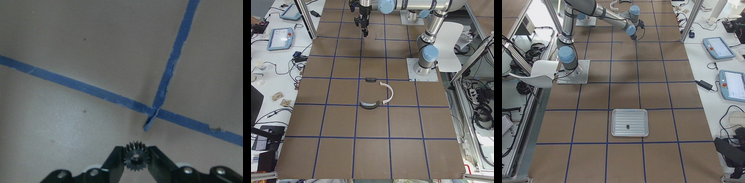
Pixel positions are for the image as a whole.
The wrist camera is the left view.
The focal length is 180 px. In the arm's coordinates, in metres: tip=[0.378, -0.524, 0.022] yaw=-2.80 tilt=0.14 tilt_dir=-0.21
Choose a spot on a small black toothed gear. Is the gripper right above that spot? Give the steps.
Small black toothed gear: pixel (134, 157)
Going straight down, the gripper lands at: (136, 146)
Error right in the image ≈ -0.001 m
Error up in the image ≈ 0.004 m
Image right, in the arm's axes = (cos(yaw), sin(yaw)) = (cos(-2.80), sin(-2.80)) = (-0.942, -0.335)
Image up, in the arm's axes = (-sin(yaw), cos(yaw)) = (0.335, -0.942)
Move = error right · image right + error up · image up = -0.001 · (-0.942, -0.335) + 0.004 · (0.335, -0.942) = (0.002, -0.003) m
Goal = tip + move = (0.378, -0.524) + (0.002, -0.003) = (0.380, -0.527) m
Length of the move = √(0.002² + (-0.003)²) = 0.004 m
Lined up (within 0.02 m)? 0.004 < 0.02, so yes
